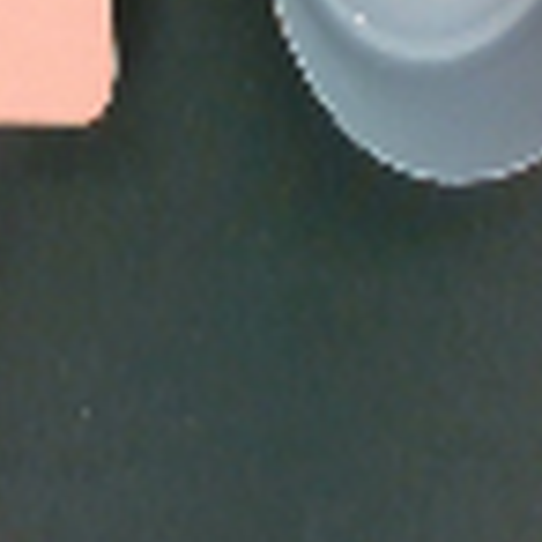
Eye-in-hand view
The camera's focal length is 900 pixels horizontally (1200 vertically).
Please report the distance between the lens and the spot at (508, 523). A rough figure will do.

Roughly 0.36 m

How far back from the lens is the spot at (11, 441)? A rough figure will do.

Roughly 0.34 m

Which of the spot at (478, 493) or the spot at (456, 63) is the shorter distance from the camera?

The spot at (456, 63)

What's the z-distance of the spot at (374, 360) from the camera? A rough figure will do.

Roughly 0.34 m

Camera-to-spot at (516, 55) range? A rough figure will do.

Roughly 0.29 m

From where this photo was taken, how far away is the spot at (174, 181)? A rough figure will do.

Roughly 0.32 m

